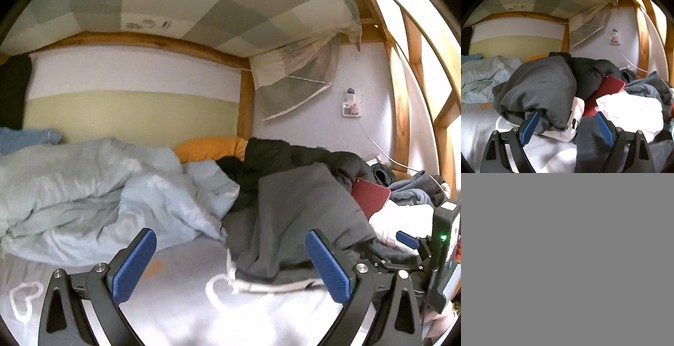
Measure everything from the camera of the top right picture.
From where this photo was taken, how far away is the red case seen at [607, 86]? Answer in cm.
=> around 33.4 cm
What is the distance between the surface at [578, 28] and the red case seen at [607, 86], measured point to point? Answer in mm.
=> around 787 mm
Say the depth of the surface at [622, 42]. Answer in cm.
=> around 45.9 cm
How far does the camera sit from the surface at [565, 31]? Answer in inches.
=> around 39.6 in
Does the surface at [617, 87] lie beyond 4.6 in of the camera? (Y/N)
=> Y
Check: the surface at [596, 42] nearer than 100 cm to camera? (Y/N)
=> Y
